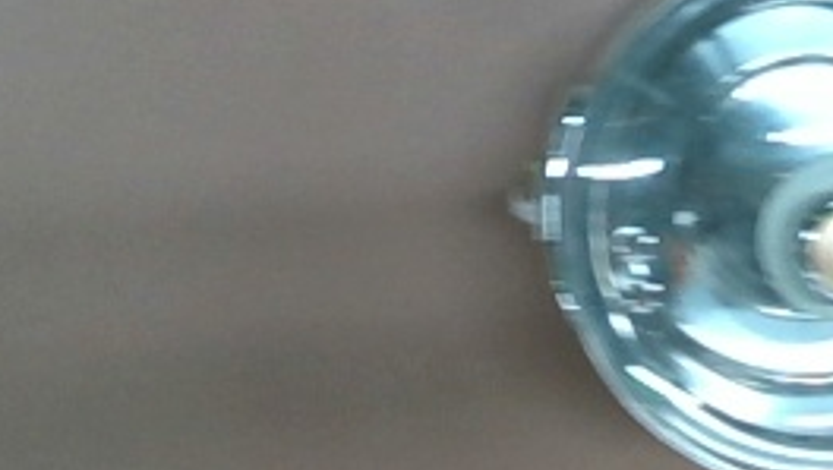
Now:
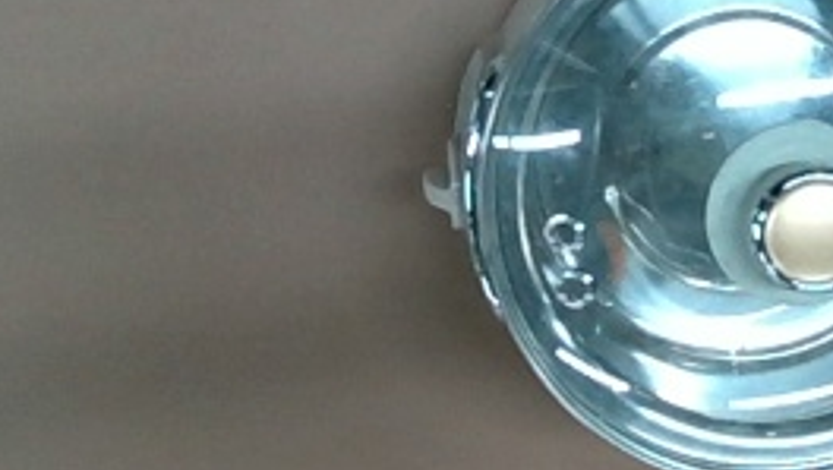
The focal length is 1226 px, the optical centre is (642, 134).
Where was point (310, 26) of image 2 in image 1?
[423, 55]
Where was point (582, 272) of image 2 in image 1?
[649, 281]
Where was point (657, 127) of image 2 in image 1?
[726, 157]
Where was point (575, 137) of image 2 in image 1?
[658, 166]
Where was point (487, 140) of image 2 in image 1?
[573, 164]
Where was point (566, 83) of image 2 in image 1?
[649, 115]
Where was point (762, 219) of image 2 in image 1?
[806, 237]
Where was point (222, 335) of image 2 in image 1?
[329, 332]
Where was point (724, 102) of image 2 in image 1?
[789, 137]
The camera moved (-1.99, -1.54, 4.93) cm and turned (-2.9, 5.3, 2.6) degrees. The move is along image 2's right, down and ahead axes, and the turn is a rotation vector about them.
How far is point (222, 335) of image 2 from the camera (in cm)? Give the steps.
Match in image 1: (329, 332)
Lens distortion: small
With the camera's turn undone = (329, 332) rotated by (2.9, -5.3, -2.6) degrees = (216, 290)
Shift in y = 290 - 335 = -45 px
Pixels from centre = 290 - 134 = 156 px
Depth = (focal length * move down - pixels from centre * move ahead) / shift = (1226 * (-1.54) - 156 * 4.93) / (-45) = (-1888.04 - 769.08) / (-45) = -2657.12 / (-45) = 59.0 cm
